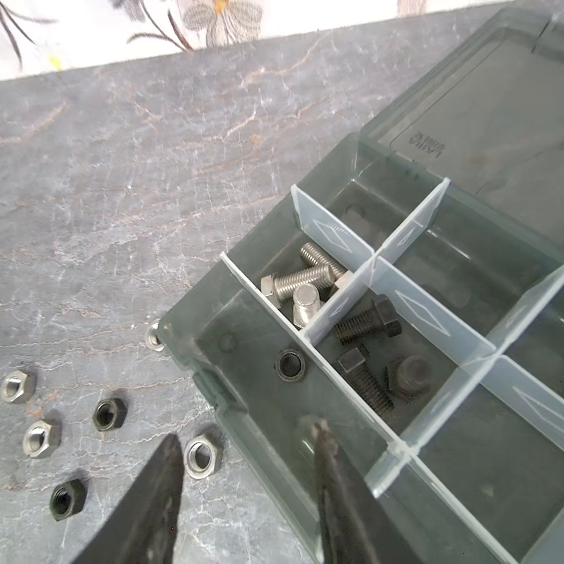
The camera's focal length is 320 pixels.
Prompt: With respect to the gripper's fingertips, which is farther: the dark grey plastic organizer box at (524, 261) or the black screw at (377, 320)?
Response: The dark grey plastic organizer box.

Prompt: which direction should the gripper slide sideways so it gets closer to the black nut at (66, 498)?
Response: Left.

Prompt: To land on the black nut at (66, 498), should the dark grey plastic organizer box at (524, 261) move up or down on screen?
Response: Down.

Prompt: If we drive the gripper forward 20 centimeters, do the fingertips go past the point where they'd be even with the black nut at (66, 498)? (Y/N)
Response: Y.

